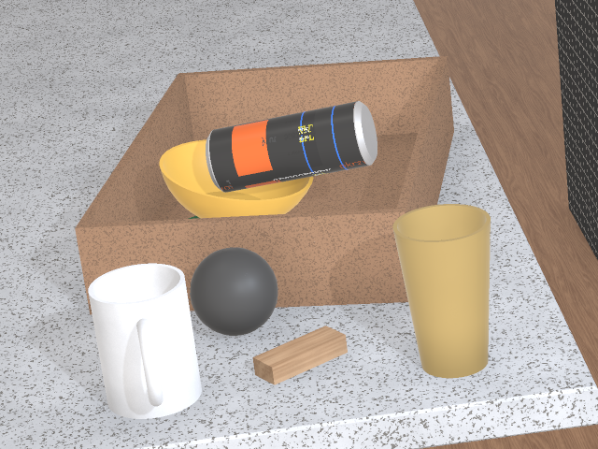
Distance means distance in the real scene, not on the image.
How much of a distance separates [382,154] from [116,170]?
0.939 ft

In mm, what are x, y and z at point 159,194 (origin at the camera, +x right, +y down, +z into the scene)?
(-126, -27, 1693)

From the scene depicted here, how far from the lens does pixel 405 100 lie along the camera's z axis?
1.780m

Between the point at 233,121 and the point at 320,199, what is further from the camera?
the point at 233,121

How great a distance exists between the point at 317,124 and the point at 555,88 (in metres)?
2.537

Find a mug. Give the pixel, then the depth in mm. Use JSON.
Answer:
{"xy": [145, 340], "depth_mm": 1269}

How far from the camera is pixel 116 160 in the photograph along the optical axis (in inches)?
71.98

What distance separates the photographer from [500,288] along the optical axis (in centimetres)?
145.2

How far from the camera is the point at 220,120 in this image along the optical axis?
181.8 centimetres

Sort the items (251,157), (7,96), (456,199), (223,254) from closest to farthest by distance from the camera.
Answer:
1. (223,254)
2. (251,157)
3. (456,199)
4. (7,96)

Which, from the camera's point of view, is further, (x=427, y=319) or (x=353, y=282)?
(x=353, y=282)

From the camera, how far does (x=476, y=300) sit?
51.26 inches

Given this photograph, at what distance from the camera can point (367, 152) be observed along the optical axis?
4.959 ft

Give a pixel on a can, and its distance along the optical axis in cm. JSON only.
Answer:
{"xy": [291, 147], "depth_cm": 151.8}

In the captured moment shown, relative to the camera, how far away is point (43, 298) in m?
1.538

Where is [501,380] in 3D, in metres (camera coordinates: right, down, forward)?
(0.141, 0.108, 1.312)

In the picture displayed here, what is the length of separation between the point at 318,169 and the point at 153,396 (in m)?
0.317

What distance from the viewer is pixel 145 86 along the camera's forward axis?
2.038 metres

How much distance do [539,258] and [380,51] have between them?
47.23 inches
